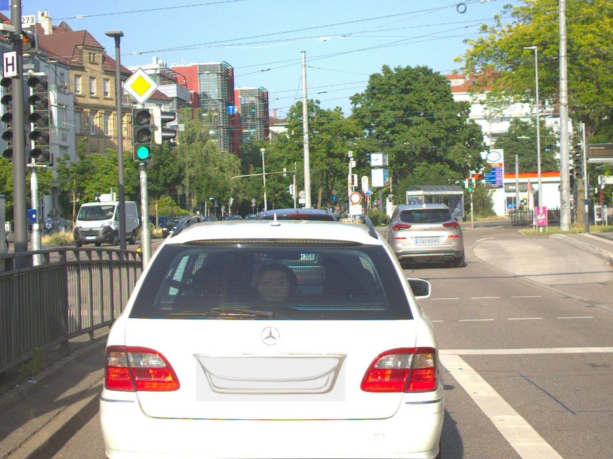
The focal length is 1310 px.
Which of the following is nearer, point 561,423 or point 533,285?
point 561,423

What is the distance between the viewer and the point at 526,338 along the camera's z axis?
50.7ft

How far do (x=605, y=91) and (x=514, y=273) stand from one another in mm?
37633

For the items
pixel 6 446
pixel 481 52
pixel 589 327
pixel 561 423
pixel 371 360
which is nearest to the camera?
pixel 371 360

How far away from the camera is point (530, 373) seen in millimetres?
12319

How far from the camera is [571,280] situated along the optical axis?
25.5 metres

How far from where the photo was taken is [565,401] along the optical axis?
1055 cm

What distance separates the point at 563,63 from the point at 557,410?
2339 inches

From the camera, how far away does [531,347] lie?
14.5 metres

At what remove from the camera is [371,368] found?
5.97 meters

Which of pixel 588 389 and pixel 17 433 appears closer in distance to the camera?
pixel 17 433

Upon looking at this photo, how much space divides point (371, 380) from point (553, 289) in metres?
18.6

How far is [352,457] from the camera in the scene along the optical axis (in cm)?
591

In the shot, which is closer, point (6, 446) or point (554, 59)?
point (6, 446)

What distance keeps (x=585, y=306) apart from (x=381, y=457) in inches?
579

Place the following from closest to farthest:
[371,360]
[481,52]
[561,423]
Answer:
[371,360] < [561,423] < [481,52]

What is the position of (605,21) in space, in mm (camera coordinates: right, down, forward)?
(15329, -10640, 67162)

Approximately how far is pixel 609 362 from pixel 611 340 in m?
2.14

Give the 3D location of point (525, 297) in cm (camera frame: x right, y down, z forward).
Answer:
(370, 114, 2221)

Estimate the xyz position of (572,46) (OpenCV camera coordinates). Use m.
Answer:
(12.91, -8.82, 63.56)

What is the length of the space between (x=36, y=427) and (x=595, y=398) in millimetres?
4588

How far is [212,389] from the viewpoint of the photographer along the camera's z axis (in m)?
5.97

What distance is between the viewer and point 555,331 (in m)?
16.4
